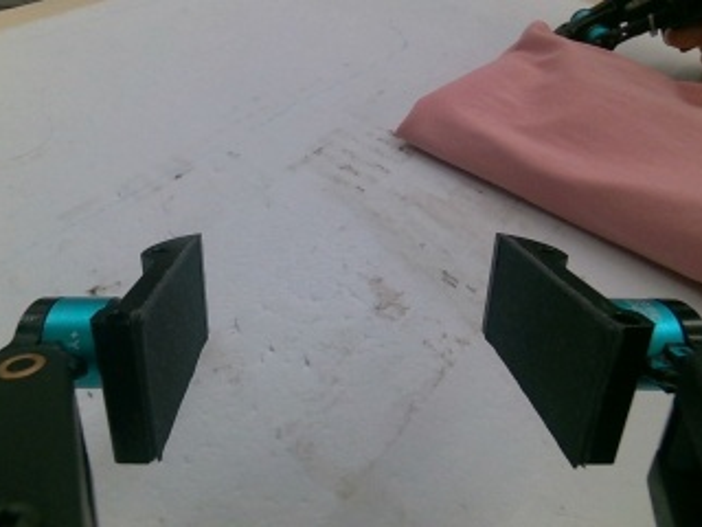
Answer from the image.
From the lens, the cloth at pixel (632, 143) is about 26 cm away.
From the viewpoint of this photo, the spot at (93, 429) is 14 cm away.
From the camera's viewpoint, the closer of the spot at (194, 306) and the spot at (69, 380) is the spot at (69, 380).
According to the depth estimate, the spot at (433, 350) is 19 cm from the camera.
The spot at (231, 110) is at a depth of 28 cm.
